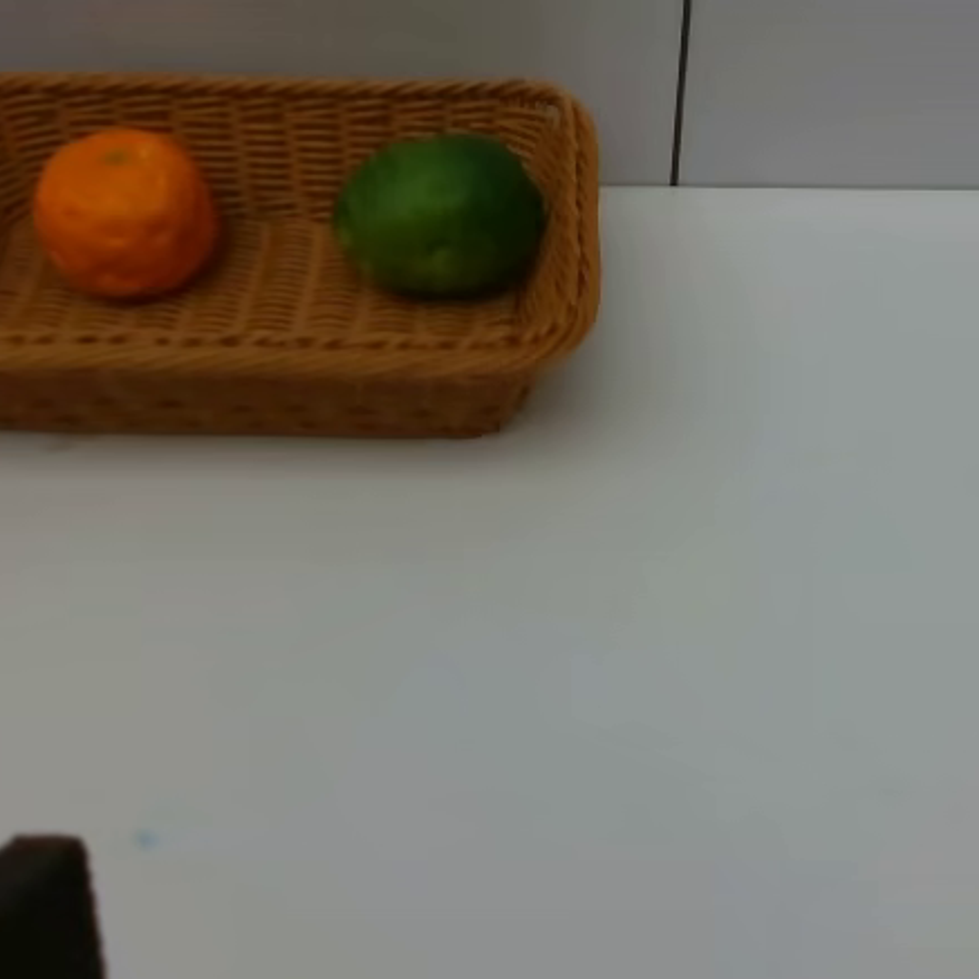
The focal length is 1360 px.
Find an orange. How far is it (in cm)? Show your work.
Pixel: (126, 218)
Endpoints: (43, 242), (207, 187)
Span in pixels = √((207 - 43)² + (242 - 187)²) = 173 px
Actual span ≈ 7.0 cm
Distance from the camera = focal length × actual span / span in pixels = 1360 × 7.0 / 173 = 55.0 cm
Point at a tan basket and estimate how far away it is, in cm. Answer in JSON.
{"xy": [281, 346], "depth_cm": 48.6}
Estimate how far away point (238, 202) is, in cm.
63.7
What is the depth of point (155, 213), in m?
0.560
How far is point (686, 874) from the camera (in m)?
0.417
